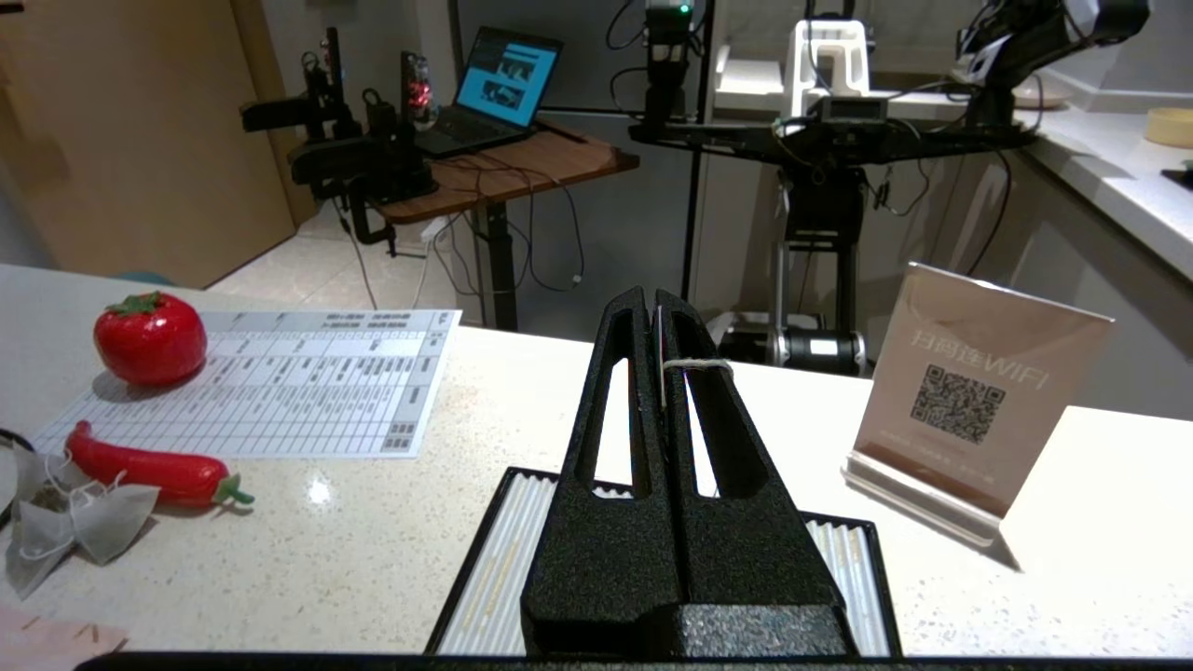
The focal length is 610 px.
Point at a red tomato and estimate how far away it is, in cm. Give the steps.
Position in the image: (151, 336)
Edges: (130, 296), (171, 383)
Apparent size = sqrt((171 - 130)^2 + (383 - 296)^2) = 96 px
Real size ≈ 7.8 cm
Depth = focal length * real size / apparent size = 610 * 7.8 / 96 = 49.6 cm
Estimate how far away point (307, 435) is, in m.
0.46
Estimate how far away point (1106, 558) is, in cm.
37.0
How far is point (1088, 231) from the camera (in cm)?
100.4
